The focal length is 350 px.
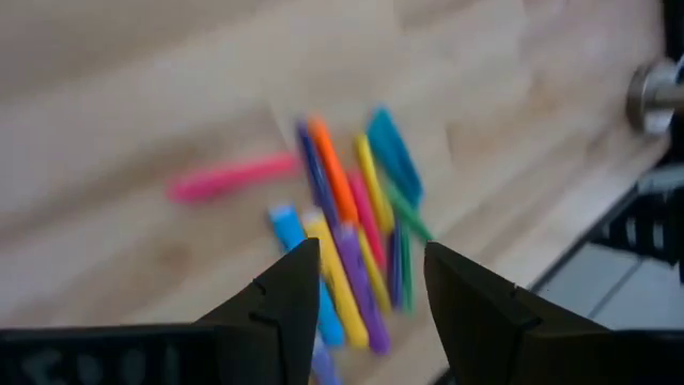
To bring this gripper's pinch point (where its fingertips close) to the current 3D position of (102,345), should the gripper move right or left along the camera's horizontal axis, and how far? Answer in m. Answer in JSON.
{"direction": "left", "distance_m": 0.035}

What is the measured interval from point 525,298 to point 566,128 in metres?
0.41

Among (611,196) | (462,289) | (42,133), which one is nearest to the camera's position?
(462,289)

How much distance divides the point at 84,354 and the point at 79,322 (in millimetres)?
216

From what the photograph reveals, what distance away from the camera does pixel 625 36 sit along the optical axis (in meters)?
0.43

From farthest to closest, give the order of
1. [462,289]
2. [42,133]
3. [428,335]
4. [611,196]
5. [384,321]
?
[611,196] → [428,335] → [384,321] → [42,133] → [462,289]

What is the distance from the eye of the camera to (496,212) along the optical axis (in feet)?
1.19

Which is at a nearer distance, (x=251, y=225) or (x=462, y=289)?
(x=462, y=289)

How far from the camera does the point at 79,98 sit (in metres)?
0.18

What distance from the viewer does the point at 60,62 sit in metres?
0.18

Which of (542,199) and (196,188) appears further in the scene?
(542,199)

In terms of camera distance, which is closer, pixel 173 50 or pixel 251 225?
pixel 173 50

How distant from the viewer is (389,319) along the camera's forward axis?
312 mm

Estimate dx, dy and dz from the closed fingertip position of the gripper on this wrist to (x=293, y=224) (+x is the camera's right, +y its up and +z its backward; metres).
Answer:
(-0.046, -0.001, -0.130)

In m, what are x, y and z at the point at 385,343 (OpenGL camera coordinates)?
(0.034, -0.126, -0.294)

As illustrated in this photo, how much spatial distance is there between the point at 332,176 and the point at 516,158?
22.0 cm

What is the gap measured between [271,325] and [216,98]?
19.3 centimetres

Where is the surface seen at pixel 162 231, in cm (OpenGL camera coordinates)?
(-11.3, -2.2, -21.4)

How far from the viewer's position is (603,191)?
45.8 cm

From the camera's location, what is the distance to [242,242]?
0.24 metres

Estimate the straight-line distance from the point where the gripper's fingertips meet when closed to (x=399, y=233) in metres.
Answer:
0.19

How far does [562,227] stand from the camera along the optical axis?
1.389ft

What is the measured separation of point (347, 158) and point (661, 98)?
0.46m

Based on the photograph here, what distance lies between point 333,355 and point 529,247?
0.847ft

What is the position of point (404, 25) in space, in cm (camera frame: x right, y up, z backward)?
(4.8, 13.6, -27.6)

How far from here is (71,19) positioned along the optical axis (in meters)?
0.18

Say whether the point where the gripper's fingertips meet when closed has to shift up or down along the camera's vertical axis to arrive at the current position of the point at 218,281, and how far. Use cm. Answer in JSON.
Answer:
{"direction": "down", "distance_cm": 4.0}
